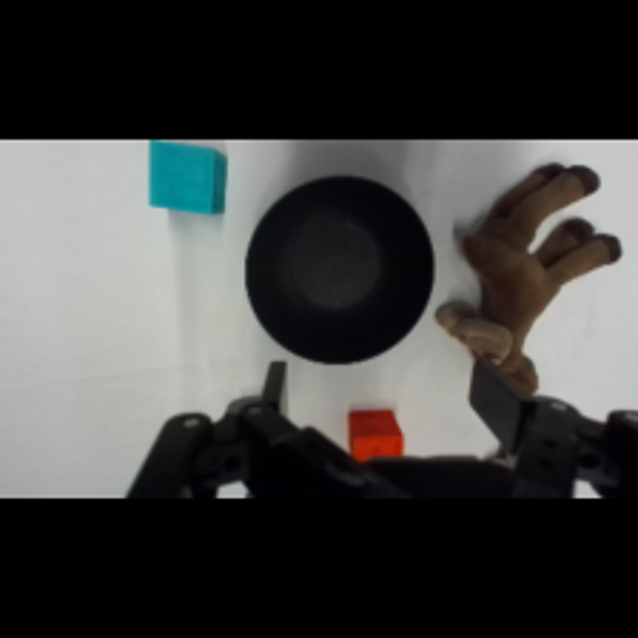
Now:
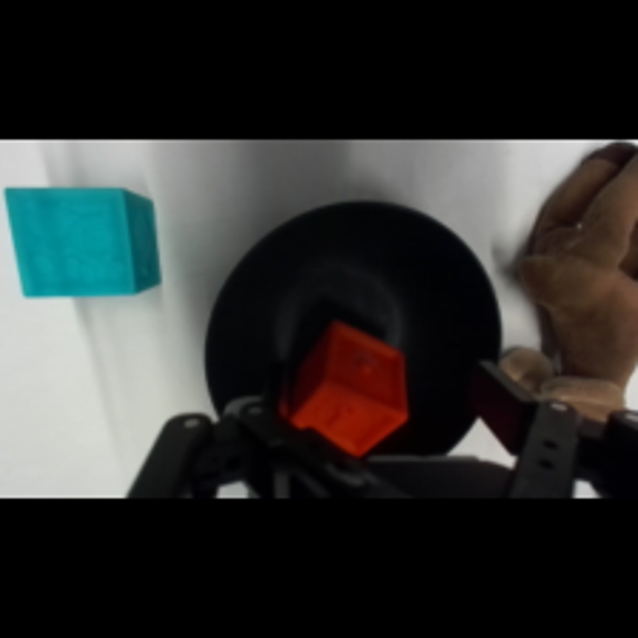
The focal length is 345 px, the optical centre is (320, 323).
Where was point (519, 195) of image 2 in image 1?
[480, 190]
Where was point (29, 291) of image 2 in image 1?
[152, 202]
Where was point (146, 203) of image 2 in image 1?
[224, 160]
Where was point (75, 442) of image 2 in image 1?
[156, 307]
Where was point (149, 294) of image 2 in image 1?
[217, 217]
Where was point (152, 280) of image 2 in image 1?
[220, 208]
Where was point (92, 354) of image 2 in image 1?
[175, 251]
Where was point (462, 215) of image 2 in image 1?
[435, 198]
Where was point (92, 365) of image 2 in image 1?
[174, 259]
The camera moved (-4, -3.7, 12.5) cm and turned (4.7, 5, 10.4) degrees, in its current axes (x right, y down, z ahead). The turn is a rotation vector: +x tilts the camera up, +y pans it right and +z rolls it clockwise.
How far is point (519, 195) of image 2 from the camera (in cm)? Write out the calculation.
Match in image 1: (480, 190)
Lens distortion: small
With the camera's turn undone = (480, 190) rotated by (-4.7, -5, -10.4) degrees = (419, 203)
Shift in x = 419 - 519 = -100 px
Pixels from centre = 419 - 320 = 99 px
Depth = (focal length * move right - pixels from centre * move ahead) / shift = (345 * (-4) - 99 * 12.5) / (-100) = (-1380 - 1237.5) / (-100) = -2617.5 / (-100) = 26.2 cm
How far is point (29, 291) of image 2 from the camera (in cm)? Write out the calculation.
Match in image 1: (152, 202)
Lens distortion: small
With the camera's turn undone = (152, 202) rotated by (-4.7, -5, -10.4) degrees = (100, 263)
Shift in x = 100 - 29 = 71 px
Pixels from centre = 100 - 320 = -220 px
Depth = (focal length * move right - pixels from centre * move ahead) / shift = (345 * (-4) - (-220) * 12.5) / 71 = (-1380 - (-2750)) / 71 = 1370 / 71 = 19.3 cm
